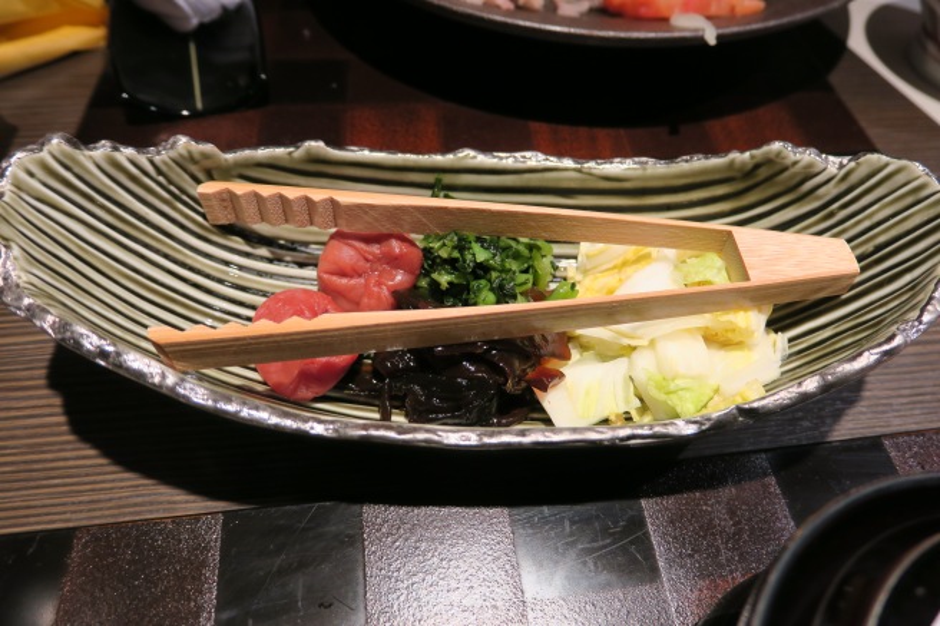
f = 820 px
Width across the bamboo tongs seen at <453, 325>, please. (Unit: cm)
About 3.3 cm across.
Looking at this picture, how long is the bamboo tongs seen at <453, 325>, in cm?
It's about 17.5 cm long.
